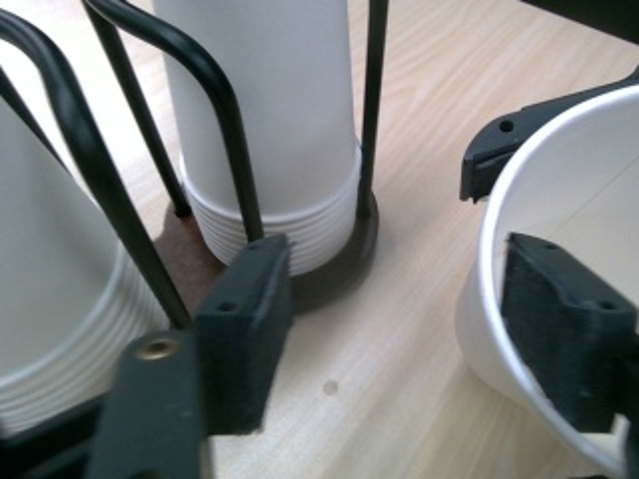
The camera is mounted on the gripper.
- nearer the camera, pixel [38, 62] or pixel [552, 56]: Pixel [38, 62].
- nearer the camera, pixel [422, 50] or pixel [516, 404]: Pixel [516, 404].
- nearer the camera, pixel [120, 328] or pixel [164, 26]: Pixel [164, 26].
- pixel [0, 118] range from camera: 10.3 centimetres.
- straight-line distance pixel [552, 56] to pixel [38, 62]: 35.2 centimetres.
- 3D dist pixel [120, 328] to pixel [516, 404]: 15.7 centimetres.
